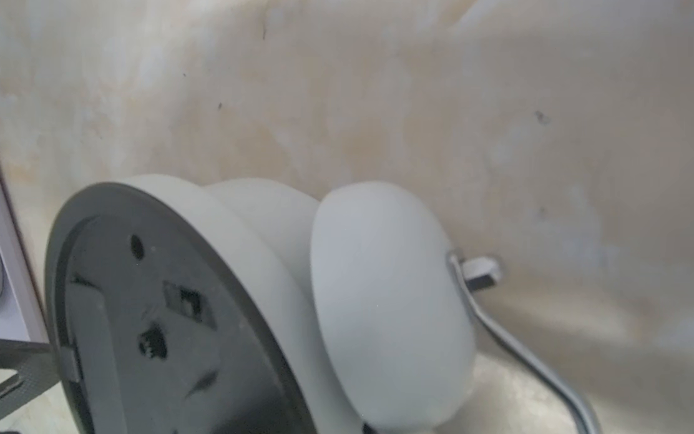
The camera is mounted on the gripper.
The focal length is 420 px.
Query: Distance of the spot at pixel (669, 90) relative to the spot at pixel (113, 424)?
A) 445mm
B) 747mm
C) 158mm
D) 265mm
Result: C
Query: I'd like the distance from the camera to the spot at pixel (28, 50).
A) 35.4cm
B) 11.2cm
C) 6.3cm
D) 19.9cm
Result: D
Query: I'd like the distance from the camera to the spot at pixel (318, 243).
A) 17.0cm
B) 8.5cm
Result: B
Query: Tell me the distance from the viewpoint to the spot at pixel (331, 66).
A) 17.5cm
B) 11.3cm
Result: B
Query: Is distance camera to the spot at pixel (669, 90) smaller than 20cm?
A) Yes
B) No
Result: A
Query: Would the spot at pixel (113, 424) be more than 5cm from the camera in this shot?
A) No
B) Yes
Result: B
